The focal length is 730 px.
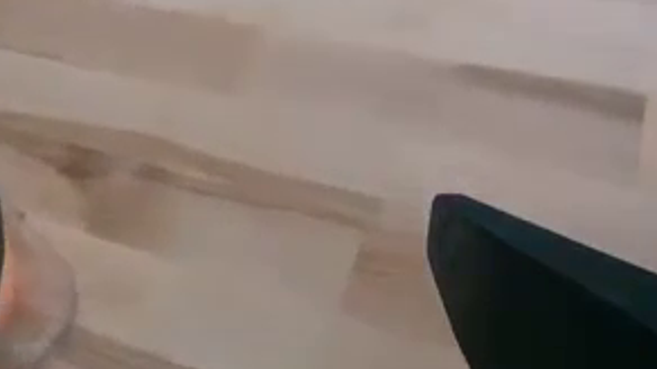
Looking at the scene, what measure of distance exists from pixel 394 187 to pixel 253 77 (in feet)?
0.30

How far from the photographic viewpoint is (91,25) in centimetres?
40.1

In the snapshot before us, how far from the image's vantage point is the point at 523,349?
95mm

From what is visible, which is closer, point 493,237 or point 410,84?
point 493,237

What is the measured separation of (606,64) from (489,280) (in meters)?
0.29

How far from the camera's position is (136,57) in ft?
1.29

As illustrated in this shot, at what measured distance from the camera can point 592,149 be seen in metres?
0.35

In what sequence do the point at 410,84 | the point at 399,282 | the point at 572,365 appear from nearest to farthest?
the point at 572,365
the point at 399,282
the point at 410,84

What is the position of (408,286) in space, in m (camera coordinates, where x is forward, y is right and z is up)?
(0.347, 0.033, -0.045)

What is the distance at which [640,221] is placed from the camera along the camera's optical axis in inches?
13.57

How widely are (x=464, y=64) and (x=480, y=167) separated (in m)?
0.05

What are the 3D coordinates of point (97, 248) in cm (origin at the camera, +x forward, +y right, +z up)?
(36.7, -11.8, -3.4)

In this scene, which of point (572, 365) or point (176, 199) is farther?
point (176, 199)

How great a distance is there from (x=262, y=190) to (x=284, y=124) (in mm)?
35

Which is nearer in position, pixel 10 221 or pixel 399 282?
pixel 399 282

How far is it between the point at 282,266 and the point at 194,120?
0.09 metres

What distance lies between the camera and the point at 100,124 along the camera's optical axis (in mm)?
384

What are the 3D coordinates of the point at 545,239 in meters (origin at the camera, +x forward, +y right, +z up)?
(0.097, 0.025, -0.006)

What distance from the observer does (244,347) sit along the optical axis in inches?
13.66

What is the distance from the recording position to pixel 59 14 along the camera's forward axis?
0.41 m

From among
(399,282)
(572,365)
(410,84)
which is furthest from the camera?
(410,84)

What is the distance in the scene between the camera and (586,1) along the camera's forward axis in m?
0.37

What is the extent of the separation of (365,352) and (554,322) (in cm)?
26.0
